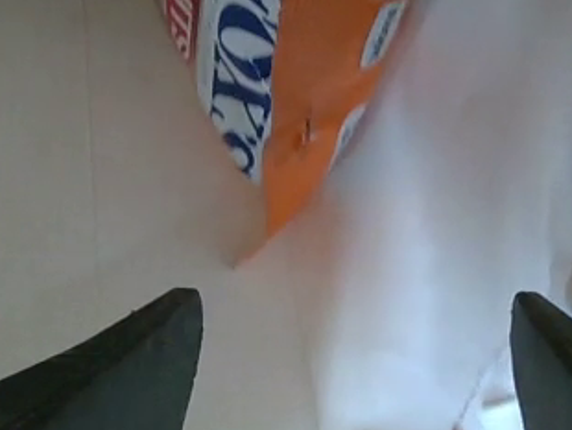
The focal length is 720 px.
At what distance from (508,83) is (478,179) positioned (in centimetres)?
2.6

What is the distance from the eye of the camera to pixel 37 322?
0.196 meters

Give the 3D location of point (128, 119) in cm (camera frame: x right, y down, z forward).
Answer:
(-4.7, -2.9, 22.3)

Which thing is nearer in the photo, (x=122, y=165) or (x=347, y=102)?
(x=347, y=102)

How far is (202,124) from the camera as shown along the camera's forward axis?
0.227 metres

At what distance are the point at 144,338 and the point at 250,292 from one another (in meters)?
0.102

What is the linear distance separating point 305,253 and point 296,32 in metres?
0.089

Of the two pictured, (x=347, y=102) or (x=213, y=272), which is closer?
(x=347, y=102)

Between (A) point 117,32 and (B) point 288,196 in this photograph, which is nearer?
(B) point 288,196

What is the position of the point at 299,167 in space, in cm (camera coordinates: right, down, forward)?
(0.4, -1.2, 18.6)

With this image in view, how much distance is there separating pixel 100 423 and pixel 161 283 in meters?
0.109

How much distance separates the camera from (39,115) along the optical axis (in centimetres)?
21.7

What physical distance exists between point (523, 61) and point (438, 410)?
10.2 cm

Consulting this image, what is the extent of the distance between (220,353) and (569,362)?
129 millimetres

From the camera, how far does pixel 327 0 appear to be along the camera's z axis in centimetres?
14.5

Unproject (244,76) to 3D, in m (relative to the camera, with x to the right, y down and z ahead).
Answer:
(-0.009, -0.032, 0.169)

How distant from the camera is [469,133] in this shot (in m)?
0.171

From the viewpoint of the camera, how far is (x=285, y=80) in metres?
0.162

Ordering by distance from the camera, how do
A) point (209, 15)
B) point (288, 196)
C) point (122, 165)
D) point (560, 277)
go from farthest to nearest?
point (122, 165)
point (288, 196)
point (209, 15)
point (560, 277)

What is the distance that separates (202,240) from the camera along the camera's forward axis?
0.706ft

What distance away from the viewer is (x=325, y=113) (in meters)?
0.174

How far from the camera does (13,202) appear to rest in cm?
20.6

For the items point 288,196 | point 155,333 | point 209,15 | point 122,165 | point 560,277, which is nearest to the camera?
point 155,333
